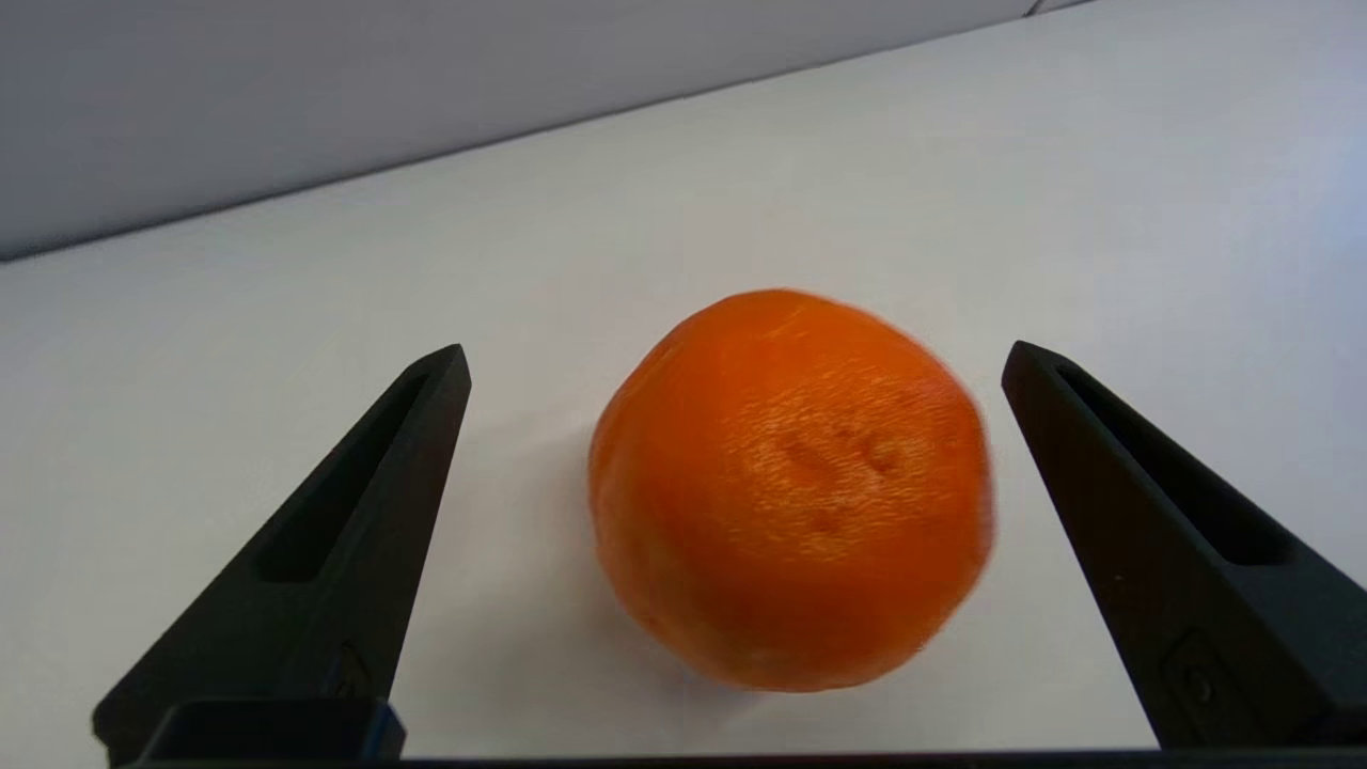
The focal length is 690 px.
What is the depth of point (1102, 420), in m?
0.099
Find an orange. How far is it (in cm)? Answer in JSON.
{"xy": [790, 487], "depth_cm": 10.4}
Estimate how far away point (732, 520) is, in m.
0.102
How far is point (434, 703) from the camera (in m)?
0.147
